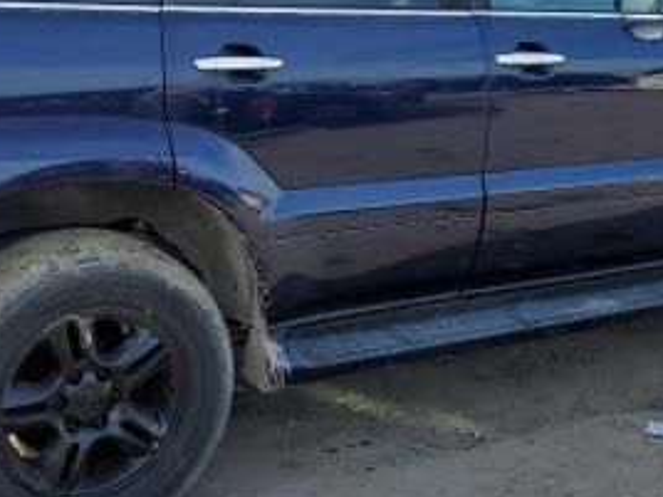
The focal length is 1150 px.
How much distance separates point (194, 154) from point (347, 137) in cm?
46

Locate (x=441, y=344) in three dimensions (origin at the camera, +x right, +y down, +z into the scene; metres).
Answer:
(0.32, 0.28, 3.42)

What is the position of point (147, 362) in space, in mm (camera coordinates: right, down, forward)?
(-489, 299, 3052)

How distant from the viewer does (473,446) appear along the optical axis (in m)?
3.72

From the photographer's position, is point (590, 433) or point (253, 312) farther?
point (590, 433)

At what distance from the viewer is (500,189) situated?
3.46 meters

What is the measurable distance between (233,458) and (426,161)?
1112mm

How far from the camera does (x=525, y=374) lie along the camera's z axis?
4.30 meters

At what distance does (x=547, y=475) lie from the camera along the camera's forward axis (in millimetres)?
3539

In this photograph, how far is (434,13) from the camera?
3.30 metres

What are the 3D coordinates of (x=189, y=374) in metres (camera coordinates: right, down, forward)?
(-0.38, 0.34, 3.10)

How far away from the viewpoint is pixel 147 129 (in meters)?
2.84

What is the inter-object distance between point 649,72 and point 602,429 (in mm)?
1172

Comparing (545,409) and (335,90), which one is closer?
(335,90)

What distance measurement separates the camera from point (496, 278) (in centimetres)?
361

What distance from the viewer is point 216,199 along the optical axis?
2.96m

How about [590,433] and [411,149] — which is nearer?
[411,149]

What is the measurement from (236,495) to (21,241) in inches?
39.7

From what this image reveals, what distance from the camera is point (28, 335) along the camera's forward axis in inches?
112

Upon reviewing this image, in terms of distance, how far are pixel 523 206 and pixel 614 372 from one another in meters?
1.11

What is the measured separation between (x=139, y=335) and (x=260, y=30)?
86 cm
